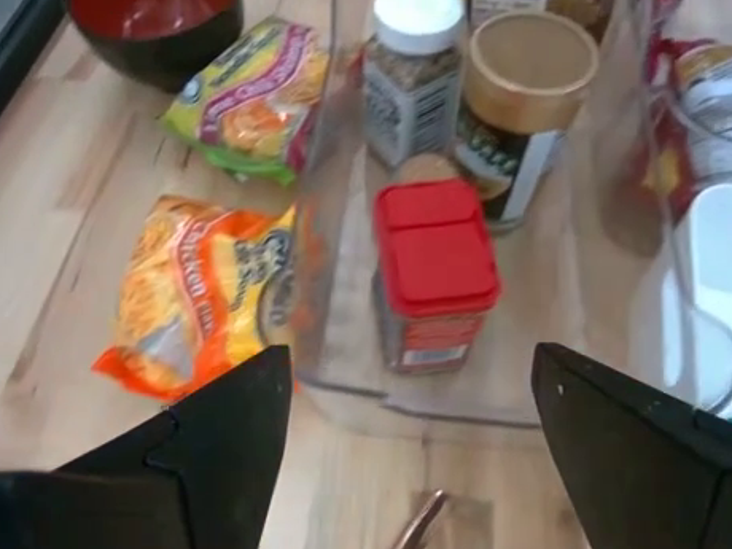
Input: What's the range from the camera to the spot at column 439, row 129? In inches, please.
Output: Maybe 12.6in.
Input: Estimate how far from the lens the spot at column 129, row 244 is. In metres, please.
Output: Roughly 0.325m from the viewpoint.
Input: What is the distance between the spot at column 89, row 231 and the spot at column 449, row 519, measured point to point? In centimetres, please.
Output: Roughly 27.4cm in a straight line.
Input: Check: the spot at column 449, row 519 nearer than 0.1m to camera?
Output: no
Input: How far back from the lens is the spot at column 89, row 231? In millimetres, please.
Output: I'd say 330mm.
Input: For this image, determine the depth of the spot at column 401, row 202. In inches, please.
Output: Roughly 9.2in from the viewpoint.
